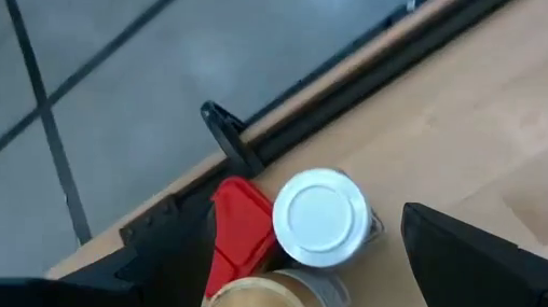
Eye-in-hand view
How much approach distance remains between the fingertips and the white-capped jar (inches)? Digits only.
Answer: 1.7
Should the hand be moved left or right to match up with the white-capped jar?
Answer: right
